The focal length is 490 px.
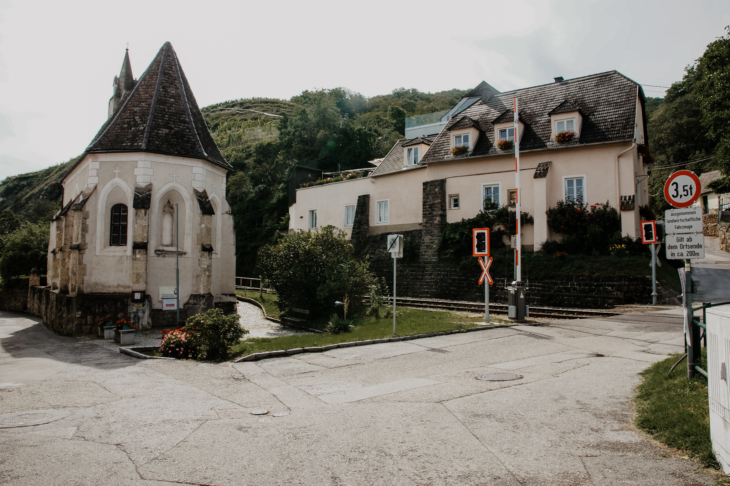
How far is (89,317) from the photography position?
18766 mm

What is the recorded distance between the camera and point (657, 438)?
512 centimetres

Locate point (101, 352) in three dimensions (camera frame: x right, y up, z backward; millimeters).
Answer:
(-7536, -3129, -13875)

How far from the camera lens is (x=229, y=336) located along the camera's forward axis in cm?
1195

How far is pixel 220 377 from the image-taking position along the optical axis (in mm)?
9227

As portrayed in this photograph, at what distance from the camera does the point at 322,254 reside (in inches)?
766

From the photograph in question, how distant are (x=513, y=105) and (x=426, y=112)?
150 ft

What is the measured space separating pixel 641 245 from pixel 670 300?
10.8ft

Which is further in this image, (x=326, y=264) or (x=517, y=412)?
(x=326, y=264)

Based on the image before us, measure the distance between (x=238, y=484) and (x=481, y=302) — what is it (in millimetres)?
19896

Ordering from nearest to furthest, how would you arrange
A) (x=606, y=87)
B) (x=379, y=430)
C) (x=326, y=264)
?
(x=379, y=430) → (x=326, y=264) → (x=606, y=87)

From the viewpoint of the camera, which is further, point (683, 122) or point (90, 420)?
point (683, 122)

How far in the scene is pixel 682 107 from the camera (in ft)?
158

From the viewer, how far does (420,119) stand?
44406 millimetres

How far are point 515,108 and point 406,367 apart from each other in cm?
1360

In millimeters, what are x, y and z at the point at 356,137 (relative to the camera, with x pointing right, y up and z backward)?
(-900, 11294, -52125)

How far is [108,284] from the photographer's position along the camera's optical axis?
19.3 meters

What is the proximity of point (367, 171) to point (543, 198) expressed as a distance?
1416cm

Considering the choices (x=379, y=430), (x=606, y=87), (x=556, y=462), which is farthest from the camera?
(x=606, y=87)

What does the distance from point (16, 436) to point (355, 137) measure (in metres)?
48.5

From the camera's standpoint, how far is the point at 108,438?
5613mm

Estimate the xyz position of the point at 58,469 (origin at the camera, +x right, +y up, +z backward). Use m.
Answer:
(-2.97, -2.19, -4.70)

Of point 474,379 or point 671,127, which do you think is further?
point 671,127
